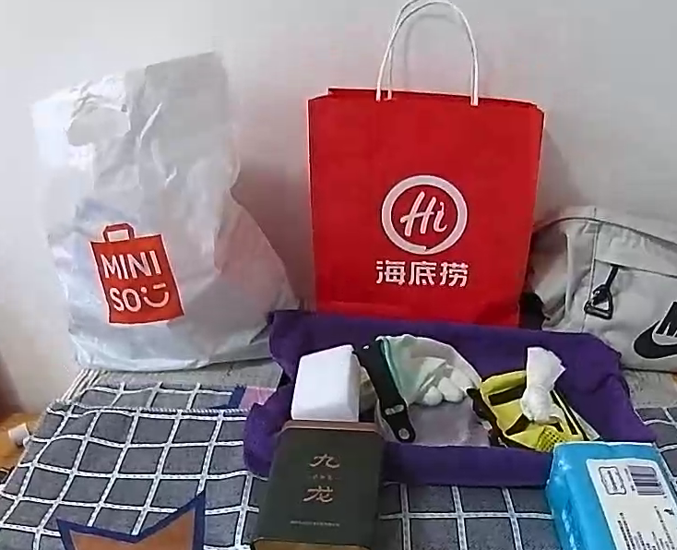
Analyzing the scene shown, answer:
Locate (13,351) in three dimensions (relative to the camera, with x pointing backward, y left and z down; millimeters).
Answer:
(-799, 518, 84)

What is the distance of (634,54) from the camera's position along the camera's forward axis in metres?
0.591

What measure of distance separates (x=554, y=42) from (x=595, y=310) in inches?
12.57

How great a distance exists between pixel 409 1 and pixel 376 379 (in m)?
0.422

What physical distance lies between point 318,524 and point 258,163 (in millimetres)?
461

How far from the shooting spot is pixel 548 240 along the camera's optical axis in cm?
63.6

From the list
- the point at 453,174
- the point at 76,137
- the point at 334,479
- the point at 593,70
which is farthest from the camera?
the point at 593,70

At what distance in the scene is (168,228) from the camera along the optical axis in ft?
1.629

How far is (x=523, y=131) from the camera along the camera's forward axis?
0.530 m

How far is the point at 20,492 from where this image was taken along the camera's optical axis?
0.425 meters

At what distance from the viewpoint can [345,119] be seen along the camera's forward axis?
0.541 meters

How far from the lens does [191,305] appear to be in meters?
0.532

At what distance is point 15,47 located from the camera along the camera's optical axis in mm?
615

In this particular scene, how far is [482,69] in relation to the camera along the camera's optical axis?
0.618 meters

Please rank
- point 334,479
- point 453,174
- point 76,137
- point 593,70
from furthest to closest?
point 593,70 > point 453,174 > point 76,137 > point 334,479

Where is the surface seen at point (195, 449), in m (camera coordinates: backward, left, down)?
(-0.477, 0.129, 0.149)

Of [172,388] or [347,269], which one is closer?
[172,388]

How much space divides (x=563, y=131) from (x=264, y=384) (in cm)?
45.3

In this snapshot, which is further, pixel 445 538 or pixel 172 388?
pixel 172 388

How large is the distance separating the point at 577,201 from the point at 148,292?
507 millimetres

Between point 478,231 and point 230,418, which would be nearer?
point 230,418

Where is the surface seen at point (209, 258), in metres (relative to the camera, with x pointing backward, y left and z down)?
(-0.511, 0.116, -0.018)

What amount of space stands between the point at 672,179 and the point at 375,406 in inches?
19.41
